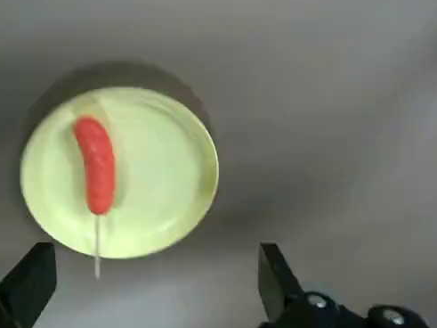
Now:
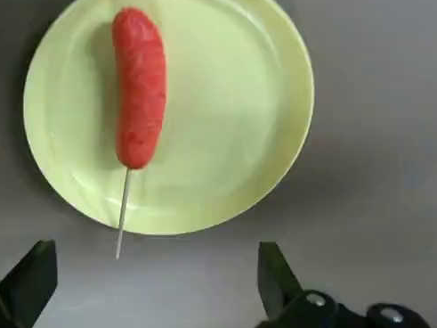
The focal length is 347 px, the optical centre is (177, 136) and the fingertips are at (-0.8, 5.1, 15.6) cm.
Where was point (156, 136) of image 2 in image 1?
[111, 193]
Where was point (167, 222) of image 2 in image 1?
[131, 248]
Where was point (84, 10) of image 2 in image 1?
[56, 118]
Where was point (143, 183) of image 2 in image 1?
[110, 222]
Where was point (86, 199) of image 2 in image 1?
[70, 236]
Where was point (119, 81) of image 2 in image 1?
[83, 160]
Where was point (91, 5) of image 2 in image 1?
[61, 115]
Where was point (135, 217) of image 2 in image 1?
[107, 247]
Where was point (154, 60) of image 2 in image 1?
[103, 147]
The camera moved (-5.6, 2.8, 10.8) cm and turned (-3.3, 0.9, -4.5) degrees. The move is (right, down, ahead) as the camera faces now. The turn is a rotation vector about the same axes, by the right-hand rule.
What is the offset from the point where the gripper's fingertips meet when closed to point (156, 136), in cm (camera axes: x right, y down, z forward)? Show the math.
In image 1: (111, 193)
Lens distortion: small
With the camera's turn undone = (111, 193) rotated by (3.3, -0.9, 4.5) degrees = (102, 167)
Shift in x = 102 − 156 = -54 px
Pixels from centre = 102 − 177 = -75 px
Depth = (focal length × move right − pixels from centre × move ahead) / shift = (347 × (-5.6) − (-75) × 10.8) / (-54) = (-1943.2 − (-810)) / (-54) = -1133.2 / (-54) = 21.0 cm
Right of the camera = (x − centre x) × depth / focal length = (156 − 177) × 21.0 / 347 = -1.3 cm
Down from the camera = (y − centre y) × depth / focal length = (136 − 136) × 21.0 / 347 = 0.0 cm
From the fingertips = (right, down, depth) − fingertips = (-1.3, 0.0, 21.0) − (-0.8, 5.1, 15.6) = (-0.5, -5.1, 5.4) cm
Between the fingers? no
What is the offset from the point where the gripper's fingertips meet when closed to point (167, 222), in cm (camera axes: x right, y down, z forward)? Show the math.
In image 1: (131, 248)
Lens distortion: small
With the camera's turn undone = (131, 248) rotated by (3.3, -0.9, 4.5) degrees = (118, 222)
Shift in x = 118 − 167 = -49 px
Pixels from centre = 118 − 177 = -59 px
Depth = (focal length × move right − pixels from centre × move ahead) / shift = (347 × (-5.6) − (-59) × 10.8) / (-49) = (-1943.2 − (-637.2)) / (-49) = -1306 / (-49) = 26.7 cm
Right of the camera = (x − centre x) × depth / focal length = (167 − 177) × 26.7 / 347 = -0.8 cm
Down from the camera = (y − centre y) × depth / focal length = (222 − 136) × 26.7 / 347 = 6.6 cm
From the fingertips = (right, down, depth) − fingertips = (-0.8, 6.6, 26.7) − (-0.8, 5.1, 15.6) = (0.0, 1.5, 11.1) cm
Between the fingers? no
